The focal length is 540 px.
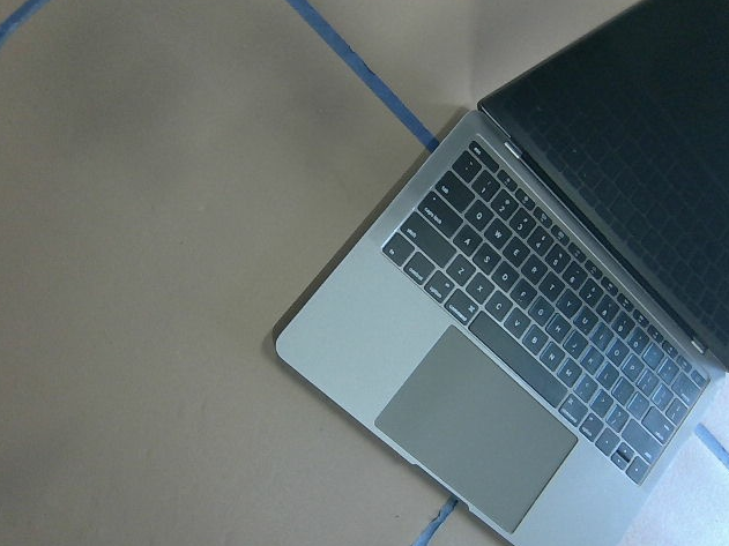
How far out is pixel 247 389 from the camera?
0.334m

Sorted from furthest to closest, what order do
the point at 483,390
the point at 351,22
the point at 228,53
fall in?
the point at 483,390
the point at 351,22
the point at 228,53

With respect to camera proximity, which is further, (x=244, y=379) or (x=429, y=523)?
(x=429, y=523)

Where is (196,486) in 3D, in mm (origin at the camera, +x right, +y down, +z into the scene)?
(-102, 130, 326)

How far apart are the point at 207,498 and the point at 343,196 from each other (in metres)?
0.206

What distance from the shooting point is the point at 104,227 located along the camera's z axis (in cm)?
31.0

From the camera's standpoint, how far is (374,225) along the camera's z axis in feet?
1.158

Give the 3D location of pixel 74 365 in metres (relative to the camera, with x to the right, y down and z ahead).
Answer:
(-0.166, 0.053, 0.307)

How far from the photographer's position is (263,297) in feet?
1.102

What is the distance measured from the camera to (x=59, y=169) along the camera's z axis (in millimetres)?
303

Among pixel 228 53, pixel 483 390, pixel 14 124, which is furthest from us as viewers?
pixel 483 390

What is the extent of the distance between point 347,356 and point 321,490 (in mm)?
89

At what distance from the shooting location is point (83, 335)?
1.009 feet

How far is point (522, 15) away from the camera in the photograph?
1.259 ft

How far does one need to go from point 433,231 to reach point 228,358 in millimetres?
157

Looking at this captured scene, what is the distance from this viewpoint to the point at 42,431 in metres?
0.302

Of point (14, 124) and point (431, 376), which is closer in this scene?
point (14, 124)

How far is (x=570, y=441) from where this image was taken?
39.6 centimetres

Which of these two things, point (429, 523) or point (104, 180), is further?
point (429, 523)

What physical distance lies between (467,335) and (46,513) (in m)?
0.278

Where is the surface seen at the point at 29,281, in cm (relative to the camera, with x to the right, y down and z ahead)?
(-18.7, 0.5, 29.9)

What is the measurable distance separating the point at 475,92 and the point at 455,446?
246 mm

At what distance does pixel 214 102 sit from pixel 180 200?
0.063 m
